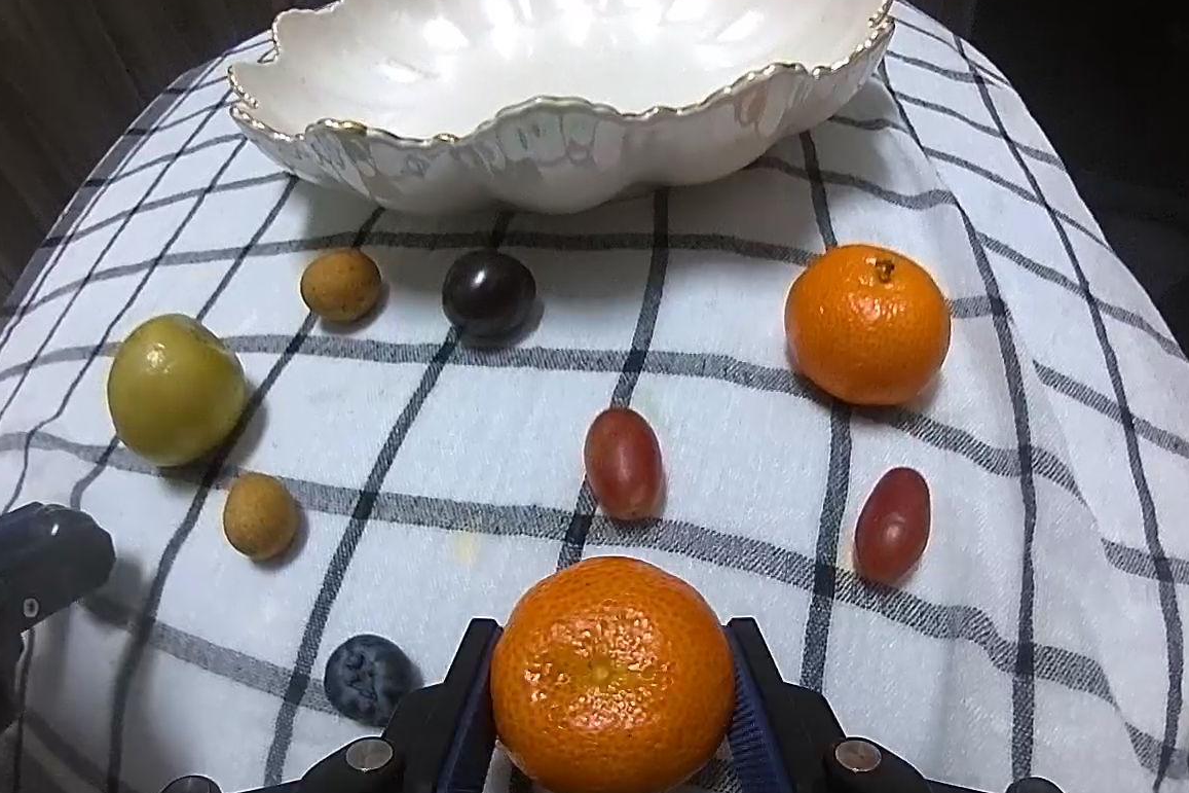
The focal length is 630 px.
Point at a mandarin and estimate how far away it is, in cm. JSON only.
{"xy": [610, 681], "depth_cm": 9.0}
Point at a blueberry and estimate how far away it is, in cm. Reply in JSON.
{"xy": [371, 677], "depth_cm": 13.0}
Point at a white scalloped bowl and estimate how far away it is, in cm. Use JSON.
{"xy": [564, 64], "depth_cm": 27.2}
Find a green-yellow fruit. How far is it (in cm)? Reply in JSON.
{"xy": [177, 393], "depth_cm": 15.0}
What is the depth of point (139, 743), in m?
0.13
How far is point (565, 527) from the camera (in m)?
0.16
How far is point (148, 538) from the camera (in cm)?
16.6
